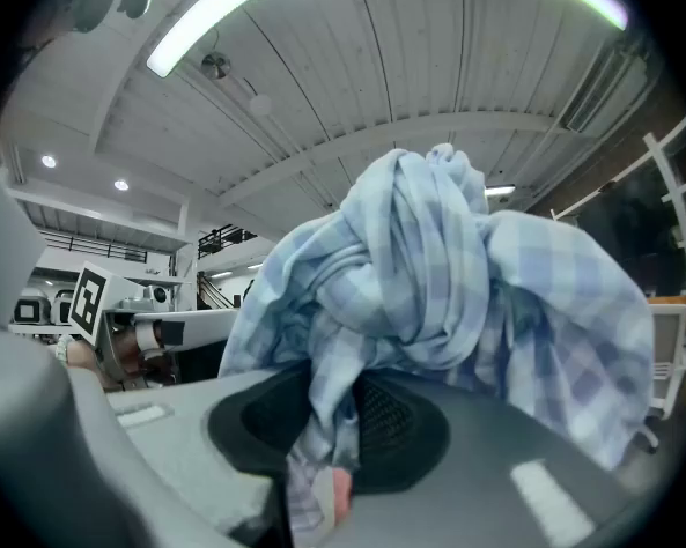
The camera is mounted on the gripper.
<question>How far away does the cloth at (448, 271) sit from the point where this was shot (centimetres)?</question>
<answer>6.6 centimetres.</answer>
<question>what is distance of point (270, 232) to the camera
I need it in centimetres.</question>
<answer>375.6 centimetres.</answer>
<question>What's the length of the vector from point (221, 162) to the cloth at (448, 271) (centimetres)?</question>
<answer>278.7 centimetres.</answer>
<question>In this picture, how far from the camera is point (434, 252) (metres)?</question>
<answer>0.065 metres.</answer>
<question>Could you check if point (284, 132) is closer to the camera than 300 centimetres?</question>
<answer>Yes.</answer>
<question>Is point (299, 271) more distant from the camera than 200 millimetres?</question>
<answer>No.</answer>
